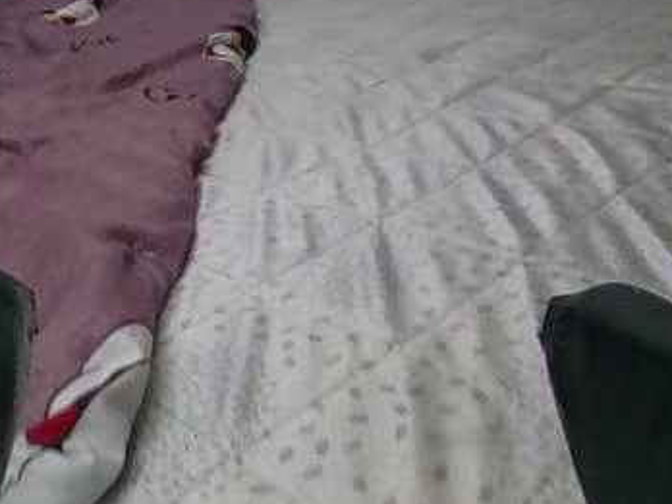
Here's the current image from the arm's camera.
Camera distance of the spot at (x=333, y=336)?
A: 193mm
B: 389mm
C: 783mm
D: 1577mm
B

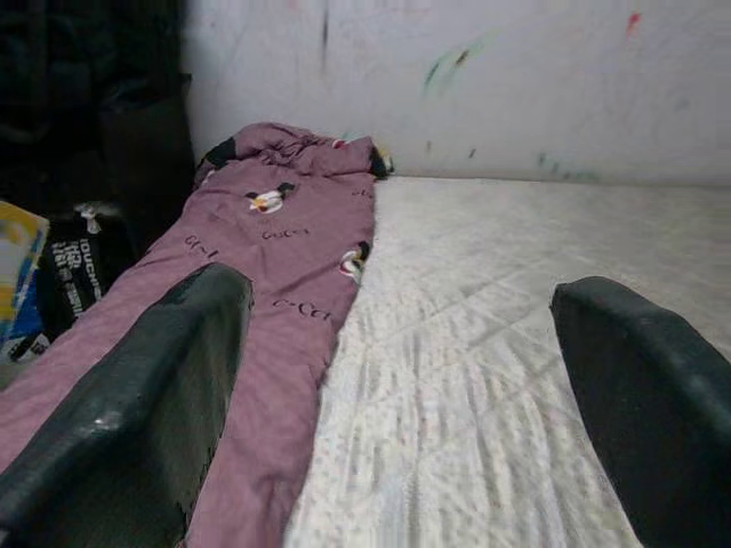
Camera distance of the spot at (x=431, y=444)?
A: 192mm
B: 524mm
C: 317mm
B

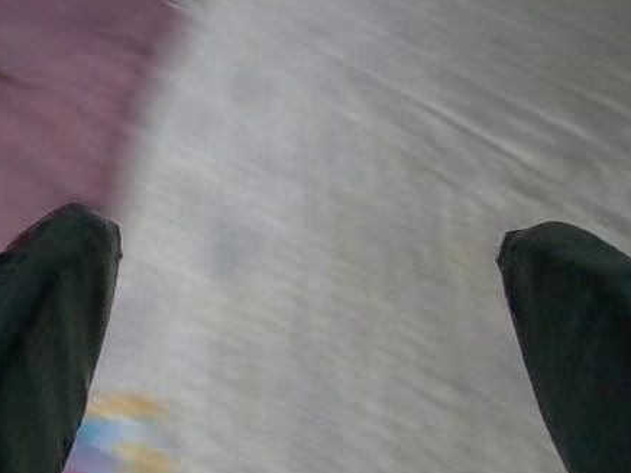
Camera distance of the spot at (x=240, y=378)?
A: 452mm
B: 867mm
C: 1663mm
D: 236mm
A

